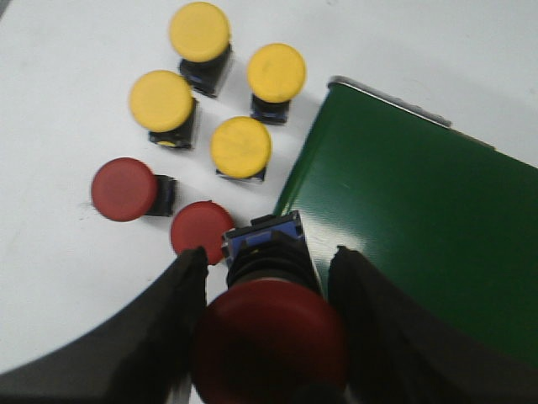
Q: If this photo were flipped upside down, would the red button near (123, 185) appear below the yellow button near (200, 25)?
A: No
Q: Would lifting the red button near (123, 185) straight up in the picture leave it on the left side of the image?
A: Yes
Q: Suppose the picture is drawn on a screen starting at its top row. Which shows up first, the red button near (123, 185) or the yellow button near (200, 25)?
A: The yellow button
